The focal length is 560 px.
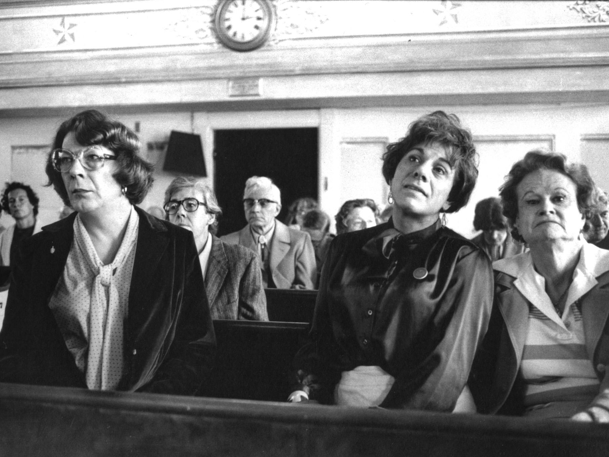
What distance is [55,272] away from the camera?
1.43 m

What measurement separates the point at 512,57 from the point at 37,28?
3369 mm

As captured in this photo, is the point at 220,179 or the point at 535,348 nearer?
the point at 535,348

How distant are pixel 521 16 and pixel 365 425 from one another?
4.27 metres

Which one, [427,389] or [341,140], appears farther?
[341,140]

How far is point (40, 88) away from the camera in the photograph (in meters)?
4.85

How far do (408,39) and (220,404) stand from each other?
4135mm

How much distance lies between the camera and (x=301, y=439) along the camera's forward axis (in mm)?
812

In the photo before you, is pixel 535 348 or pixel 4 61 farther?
pixel 4 61

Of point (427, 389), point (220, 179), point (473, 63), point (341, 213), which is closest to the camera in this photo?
point (427, 389)

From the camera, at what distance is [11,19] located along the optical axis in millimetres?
3579

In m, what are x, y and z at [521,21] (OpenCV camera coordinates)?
(1.65, -1.58, 4.26)

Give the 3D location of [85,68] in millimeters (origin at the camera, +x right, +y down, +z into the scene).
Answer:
(-1853, -1353, 4791)

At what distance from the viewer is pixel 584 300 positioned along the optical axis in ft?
4.31

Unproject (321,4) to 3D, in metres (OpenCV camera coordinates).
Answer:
(0.13, -1.81, 4.55)

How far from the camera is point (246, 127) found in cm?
507

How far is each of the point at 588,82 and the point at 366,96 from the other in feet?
5.44

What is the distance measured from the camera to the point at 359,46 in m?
4.53

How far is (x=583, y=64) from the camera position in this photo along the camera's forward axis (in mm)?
4168

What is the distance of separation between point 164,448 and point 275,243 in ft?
7.46

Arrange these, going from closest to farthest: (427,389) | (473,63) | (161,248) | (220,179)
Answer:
(427,389)
(161,248)
(473,63)
(220,179)

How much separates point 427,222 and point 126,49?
3799mm

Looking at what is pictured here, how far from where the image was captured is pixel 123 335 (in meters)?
1.40
